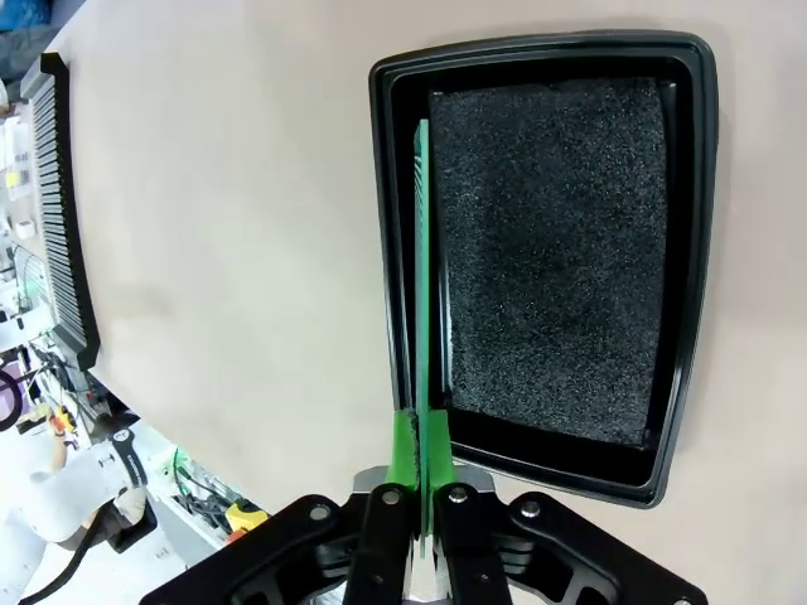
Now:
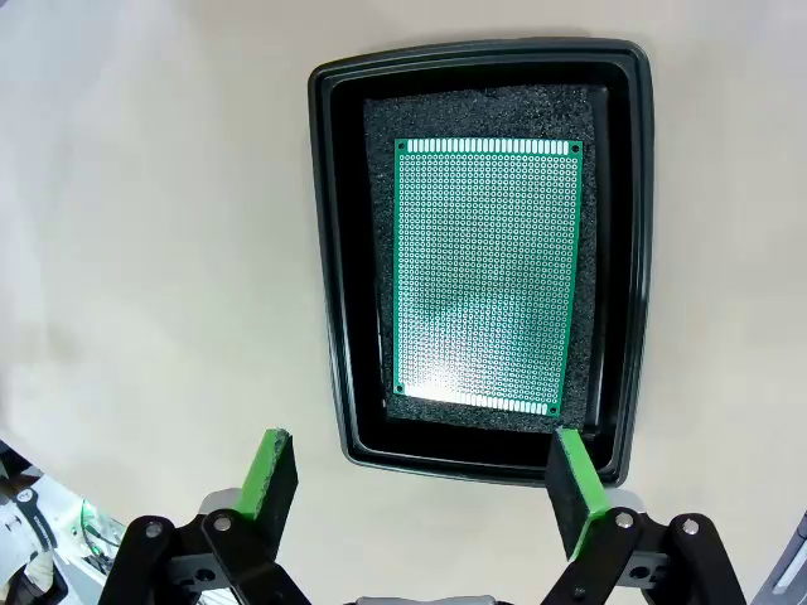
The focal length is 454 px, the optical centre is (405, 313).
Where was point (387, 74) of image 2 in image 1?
[448, 69]
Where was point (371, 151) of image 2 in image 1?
[438, 146]
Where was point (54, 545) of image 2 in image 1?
[145, 482]
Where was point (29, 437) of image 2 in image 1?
[129, 387]
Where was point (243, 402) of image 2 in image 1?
[323, 375]
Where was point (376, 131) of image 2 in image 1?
[443, 126]
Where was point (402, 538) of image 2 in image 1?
hidden
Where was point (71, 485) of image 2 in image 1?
[167, 433]
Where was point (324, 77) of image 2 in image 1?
[385, 72]
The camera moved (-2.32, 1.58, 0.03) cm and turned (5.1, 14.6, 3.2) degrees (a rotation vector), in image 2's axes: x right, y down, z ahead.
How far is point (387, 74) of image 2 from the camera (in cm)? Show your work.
Same point in image 1: (448, 69)
Lens distortion: too large to triangulate
Depth ≈ 16.9 cm
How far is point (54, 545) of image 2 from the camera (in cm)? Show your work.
Same point in image 1: (145, 482)
Lens distortion: too large to triangulate
Depth ≈ 58.9 cm
